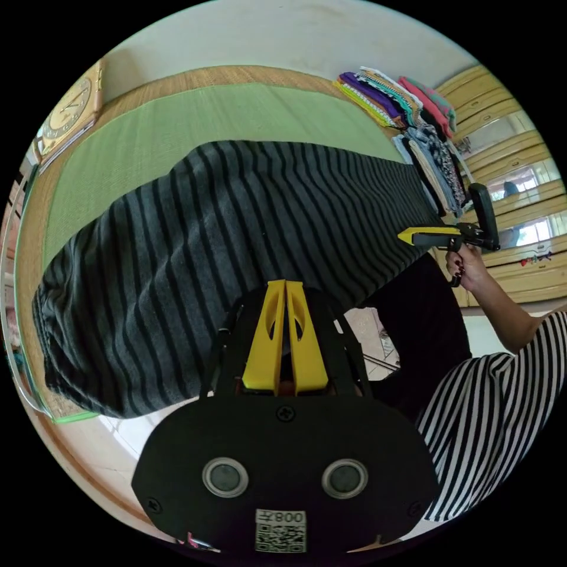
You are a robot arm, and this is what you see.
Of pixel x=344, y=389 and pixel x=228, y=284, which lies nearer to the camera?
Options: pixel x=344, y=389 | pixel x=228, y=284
pixel x=344, y=389

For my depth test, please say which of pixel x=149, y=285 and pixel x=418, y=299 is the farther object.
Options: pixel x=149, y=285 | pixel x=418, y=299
pixel x=418, y=299

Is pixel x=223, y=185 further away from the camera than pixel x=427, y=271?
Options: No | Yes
No

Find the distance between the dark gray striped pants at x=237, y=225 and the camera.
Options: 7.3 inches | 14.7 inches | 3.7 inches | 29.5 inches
7.3 inches

